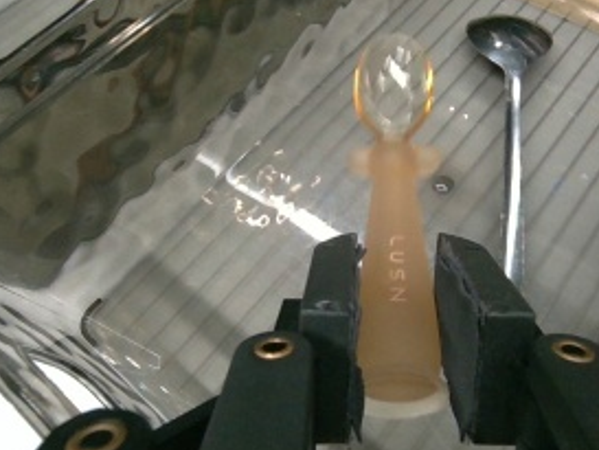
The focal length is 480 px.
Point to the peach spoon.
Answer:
[396, 271]

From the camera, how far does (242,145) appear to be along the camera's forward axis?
0.671ft

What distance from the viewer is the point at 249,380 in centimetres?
6.1

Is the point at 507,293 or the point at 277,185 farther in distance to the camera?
the point at 277,185

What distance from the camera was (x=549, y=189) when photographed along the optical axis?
0.175 meters

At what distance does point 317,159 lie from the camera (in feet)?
0.651

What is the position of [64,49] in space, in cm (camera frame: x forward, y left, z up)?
(14.2, 6.5, 4.9)

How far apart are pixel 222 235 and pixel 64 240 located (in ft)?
0.187

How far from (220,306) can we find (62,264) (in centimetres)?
6.5

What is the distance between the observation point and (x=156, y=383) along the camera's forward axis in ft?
0.545

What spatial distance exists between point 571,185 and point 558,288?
4.4 centimetres

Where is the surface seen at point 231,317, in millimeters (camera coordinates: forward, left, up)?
(173, 24, -33)

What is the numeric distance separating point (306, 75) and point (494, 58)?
3.17 inches

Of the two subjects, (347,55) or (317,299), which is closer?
(317,299)

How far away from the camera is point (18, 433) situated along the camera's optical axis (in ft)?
0.547

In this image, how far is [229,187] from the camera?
199 mm

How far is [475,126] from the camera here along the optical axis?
0.635ft

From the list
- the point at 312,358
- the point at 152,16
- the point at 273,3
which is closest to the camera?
the point at 312,358
